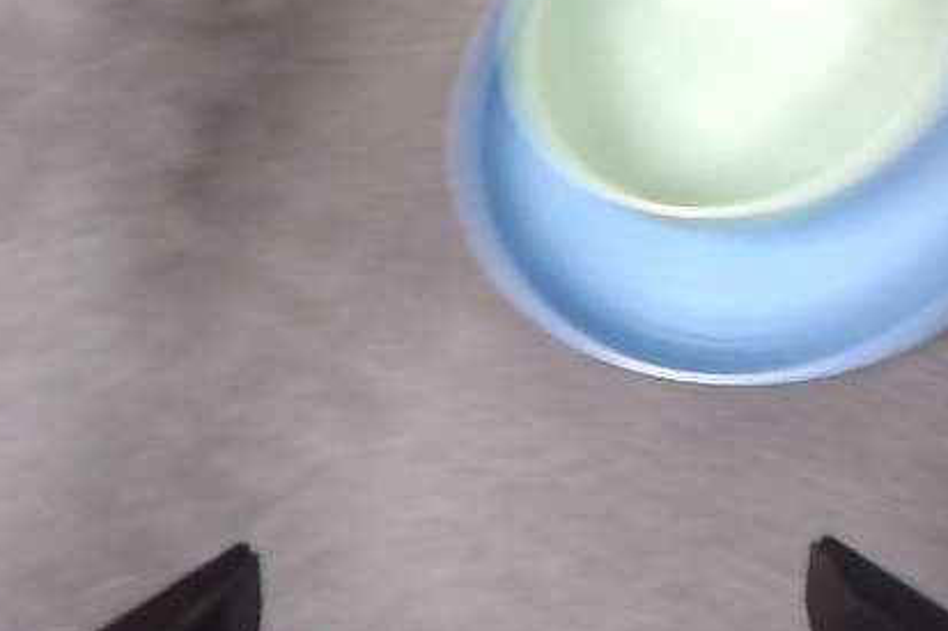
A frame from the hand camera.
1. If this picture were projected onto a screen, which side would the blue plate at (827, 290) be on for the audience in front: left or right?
right
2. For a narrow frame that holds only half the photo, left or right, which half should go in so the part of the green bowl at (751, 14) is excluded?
left
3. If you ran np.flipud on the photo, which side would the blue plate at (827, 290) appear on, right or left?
right
